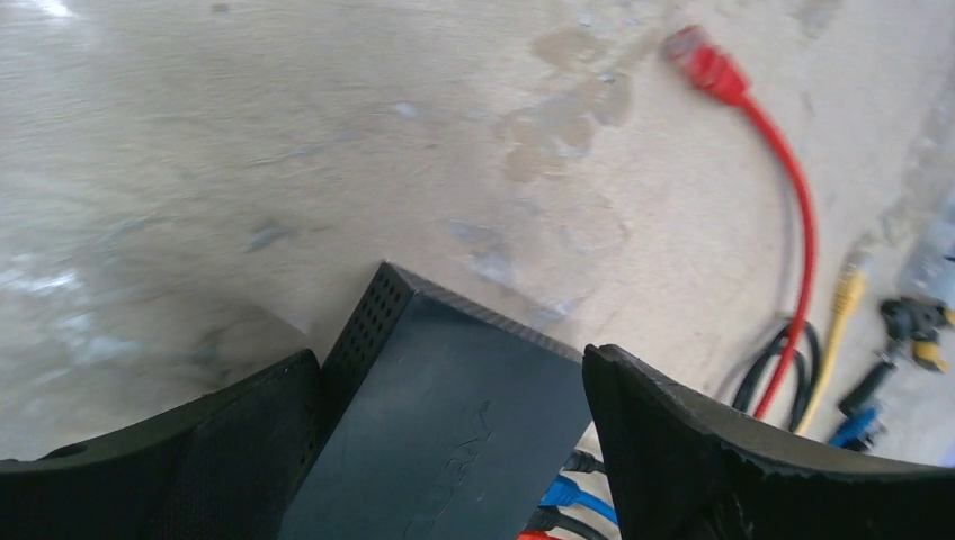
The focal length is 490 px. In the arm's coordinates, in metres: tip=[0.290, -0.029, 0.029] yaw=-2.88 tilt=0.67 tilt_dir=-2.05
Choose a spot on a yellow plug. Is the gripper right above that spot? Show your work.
Yellow plug: at (850, 289)
Where the gripper would land: (459, 353)
Error right in the picture ≈ 0.295 m
Error up in the picture ≈ -0.042 m (measured in the arm's xy plane; from this camera angle, the point appears above the landing spot)
Picture right, in the arm's axes = (cos(yaw), sin(yaw)) = (cos(-2.88), sin(-2.88)) = (-0.966, -0.259)
Picture up, in the arm's axes = (-sin(yaw), cos(yaw)) = (0.259, -0.966)
Move = error right × picture right + error up × picture up = 0.295 × (-0.966, -0.259) + (-0.042) × (0.259, -0.966) = (-0.296, -0.036) m
Goal = tip + move = (0.290, -0.029) + (-0.296, -0.036) = (-0.006, -0.065) m
Distance to move = √((-0.296)² + (-0.036)²) = 0.298 m
Lined up (within 0.02 m)? 0.298 ≥ 0.02, so no
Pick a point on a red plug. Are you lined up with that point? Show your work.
Red plug: at (707, 66)
Where the gripper would land: (459, 353)
Error right in the picture ≈ 0.114 m
Error up in the picture ≈ 0.085 m
Picture right, in the arm's axes = (cos(yaw), sin(yaw)) = (cos(-2.88), sin(-2.88)) = (-0.966, -0.259)
Picture up, in the arm's axes = (-sin(yaw), cos(yaw)) = (0.259, -0.966)
Move = error right × picture right + error up × picture up = 0.114 × (-0.966, -0.259) + 0.085 × (0.259, -0.966) = (-0.088, -0.112) m
Goal = tip + move = (0.290, -0.029) + (-0.088, -0.112) = (0.202, -0.141) m
Distance to move = √((-0.088)² + (-0.112)²) = 0.142 m
Lined up (within 0.02 m)? 0.142 ≥ 0.02, so no
